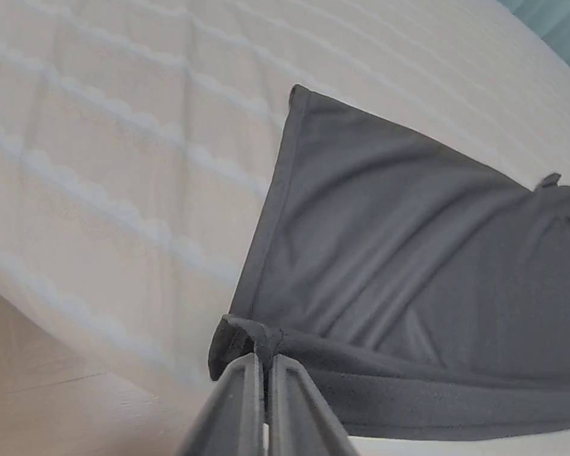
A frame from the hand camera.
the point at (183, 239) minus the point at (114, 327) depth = 3 centimeters.
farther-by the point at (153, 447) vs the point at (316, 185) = 24 centimeters.
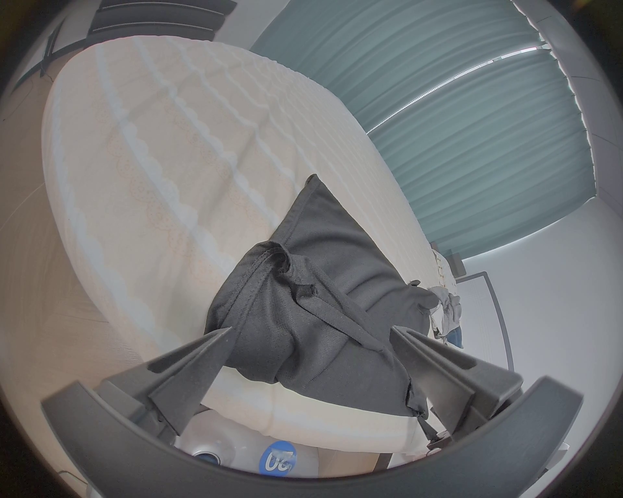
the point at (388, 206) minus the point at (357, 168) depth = 12 centimeters.
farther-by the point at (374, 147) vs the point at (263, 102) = 80 centimeters.
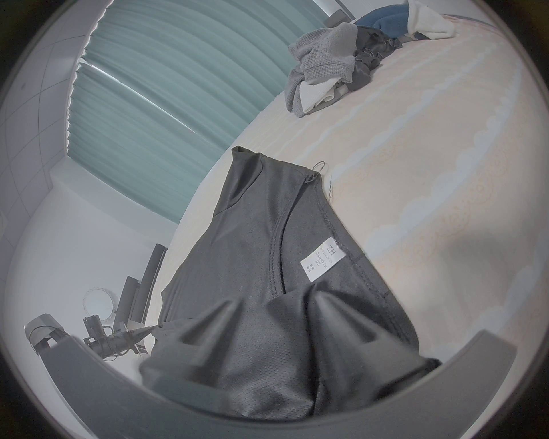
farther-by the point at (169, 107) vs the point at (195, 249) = 73 centimeters.
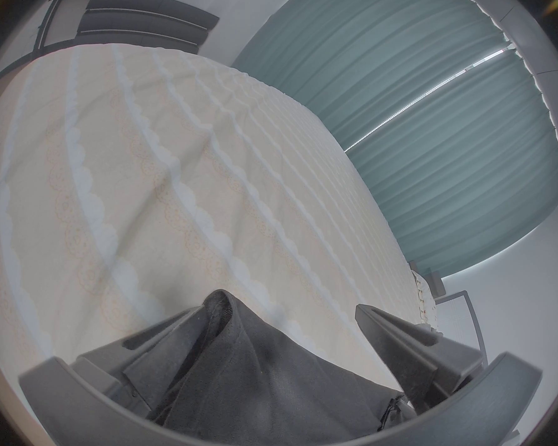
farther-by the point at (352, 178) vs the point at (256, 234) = 59 centimeters.
